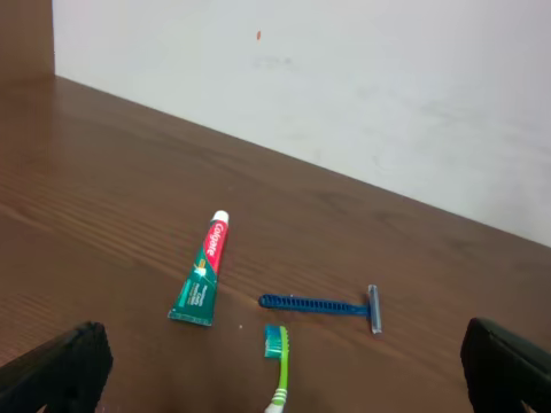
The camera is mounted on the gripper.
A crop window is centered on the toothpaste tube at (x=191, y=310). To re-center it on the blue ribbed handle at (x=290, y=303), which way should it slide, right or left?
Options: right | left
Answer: right
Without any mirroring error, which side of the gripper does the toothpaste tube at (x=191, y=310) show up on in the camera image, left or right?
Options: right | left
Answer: left
